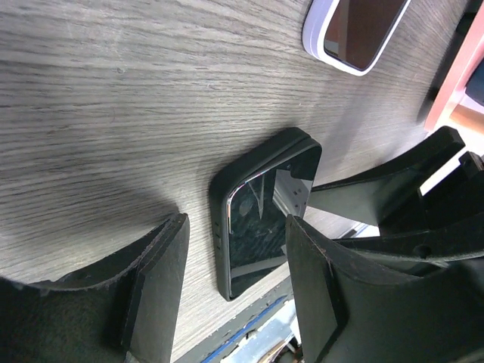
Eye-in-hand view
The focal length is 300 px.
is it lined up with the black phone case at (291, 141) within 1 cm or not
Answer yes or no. No
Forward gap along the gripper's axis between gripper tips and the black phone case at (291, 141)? Still 0.043 m.
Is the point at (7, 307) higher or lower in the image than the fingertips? In the image, the point at (7, 307) appears lower than the fingertips.
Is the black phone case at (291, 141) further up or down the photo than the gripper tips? In the photo, the black phone case at (291, 141) appears further up.
